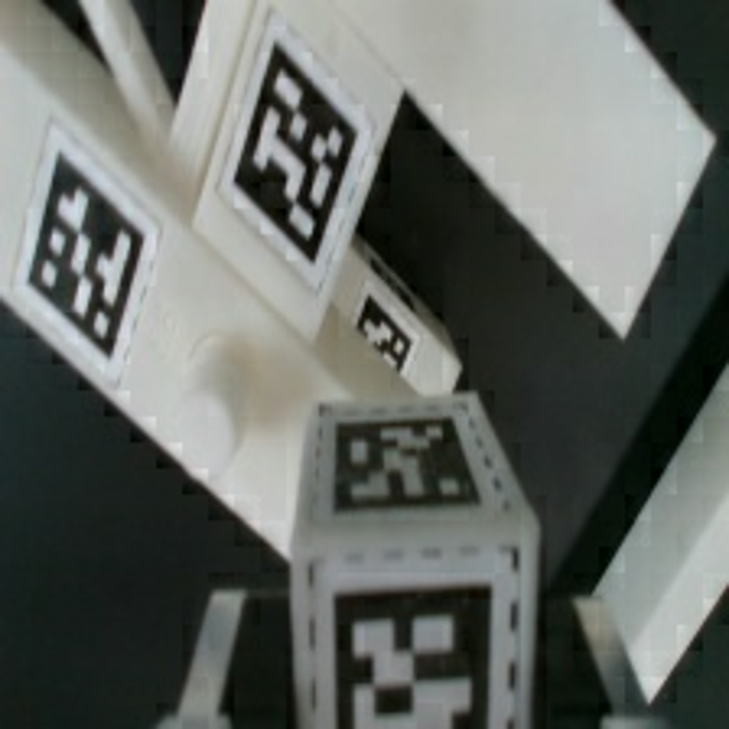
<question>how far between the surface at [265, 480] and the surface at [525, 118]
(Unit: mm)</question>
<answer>73</answer>
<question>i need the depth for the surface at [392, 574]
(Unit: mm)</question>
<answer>63</answer>
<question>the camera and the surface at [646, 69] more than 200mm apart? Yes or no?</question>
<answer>no</answer>
